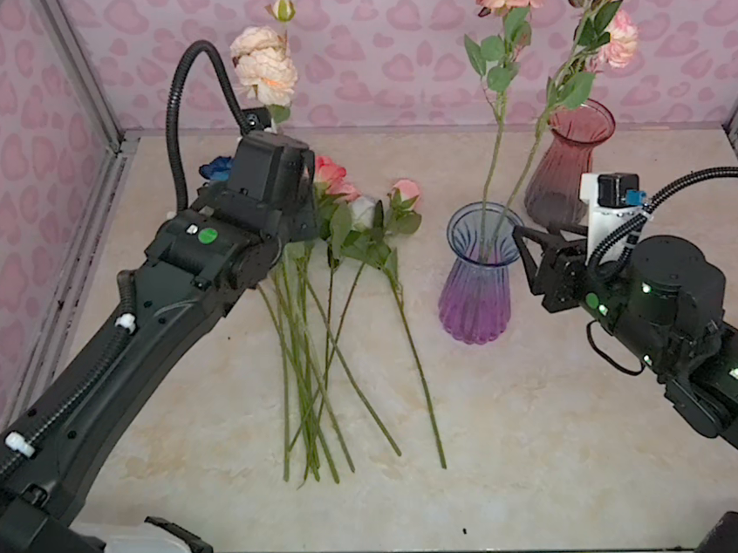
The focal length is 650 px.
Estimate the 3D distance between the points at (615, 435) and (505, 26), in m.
0.557
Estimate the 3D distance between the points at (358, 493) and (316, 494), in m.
0.055
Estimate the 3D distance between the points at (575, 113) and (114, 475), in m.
0.816
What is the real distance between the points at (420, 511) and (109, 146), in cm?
88.1
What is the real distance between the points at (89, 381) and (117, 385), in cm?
1.8
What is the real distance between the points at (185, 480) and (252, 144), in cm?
51.5
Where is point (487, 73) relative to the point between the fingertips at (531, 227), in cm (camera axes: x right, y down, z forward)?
-4.3, -17.8, 4.1
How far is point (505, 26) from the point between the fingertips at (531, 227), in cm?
23.4
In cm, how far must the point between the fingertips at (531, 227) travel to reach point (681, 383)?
23.7
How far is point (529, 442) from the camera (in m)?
0.865
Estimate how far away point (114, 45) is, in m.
1.119
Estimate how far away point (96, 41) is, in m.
1.108
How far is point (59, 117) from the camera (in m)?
1.112
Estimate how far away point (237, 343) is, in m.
0.958
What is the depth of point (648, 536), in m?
0.797
